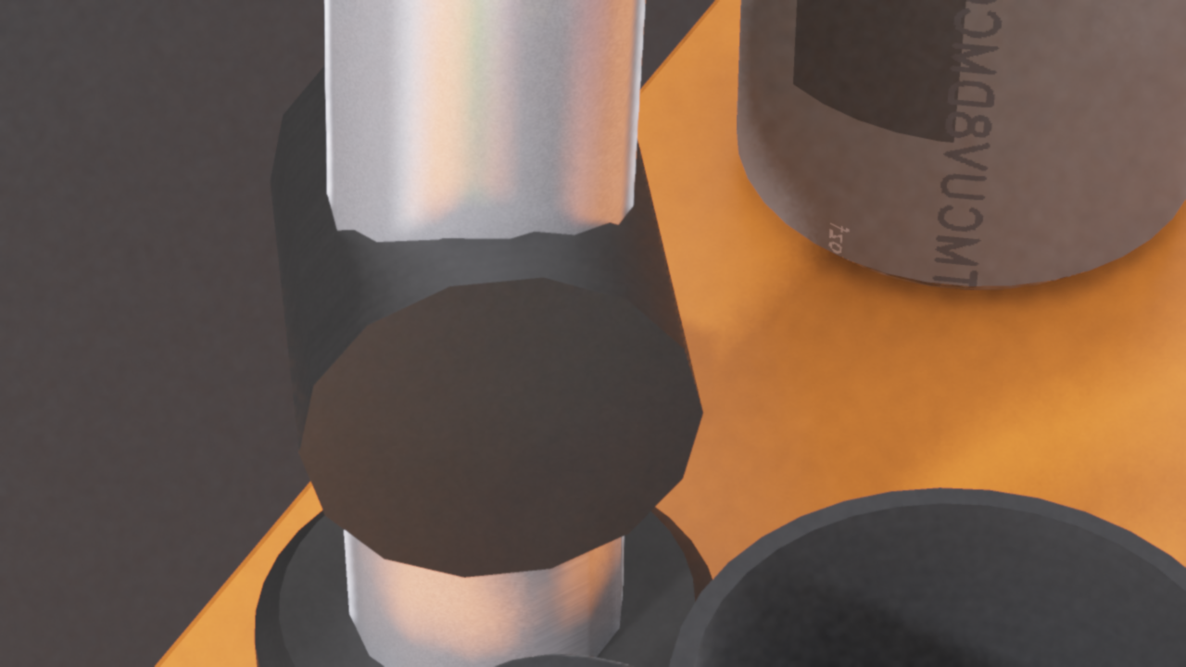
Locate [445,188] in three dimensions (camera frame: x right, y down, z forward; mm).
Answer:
(-19, -19, 444)

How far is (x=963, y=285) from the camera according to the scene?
62.3 cm

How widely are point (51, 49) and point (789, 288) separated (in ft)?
0.81

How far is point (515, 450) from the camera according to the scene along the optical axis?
0.46 metres

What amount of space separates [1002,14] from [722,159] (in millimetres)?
92

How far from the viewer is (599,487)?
46.9 cm

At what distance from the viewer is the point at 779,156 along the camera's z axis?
62.9 cm

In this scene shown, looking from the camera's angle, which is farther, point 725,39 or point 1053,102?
point 725,39

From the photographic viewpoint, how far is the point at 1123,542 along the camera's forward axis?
443 mm

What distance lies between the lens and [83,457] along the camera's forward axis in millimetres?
884

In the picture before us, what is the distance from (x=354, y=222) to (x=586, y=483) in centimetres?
4.8

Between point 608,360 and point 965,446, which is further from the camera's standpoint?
point 965,446

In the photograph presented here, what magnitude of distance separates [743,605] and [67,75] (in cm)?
41.4

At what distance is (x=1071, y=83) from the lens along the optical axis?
1.950 ft

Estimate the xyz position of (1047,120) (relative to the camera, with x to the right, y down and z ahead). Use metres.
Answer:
(0.079, -0.037, 0.599)

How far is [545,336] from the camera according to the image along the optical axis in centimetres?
45.0

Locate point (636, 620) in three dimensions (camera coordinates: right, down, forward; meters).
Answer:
(0.007, 0.043, 0.519)

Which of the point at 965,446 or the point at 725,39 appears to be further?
the point at 725,39

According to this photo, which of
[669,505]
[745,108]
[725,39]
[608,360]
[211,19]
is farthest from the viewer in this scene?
[211,19]

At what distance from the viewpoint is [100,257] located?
860 millimetres

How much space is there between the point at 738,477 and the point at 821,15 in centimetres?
8.2

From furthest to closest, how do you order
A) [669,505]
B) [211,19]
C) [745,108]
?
[211,19] > [745,108] > [669,505]

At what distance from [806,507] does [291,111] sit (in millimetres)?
139
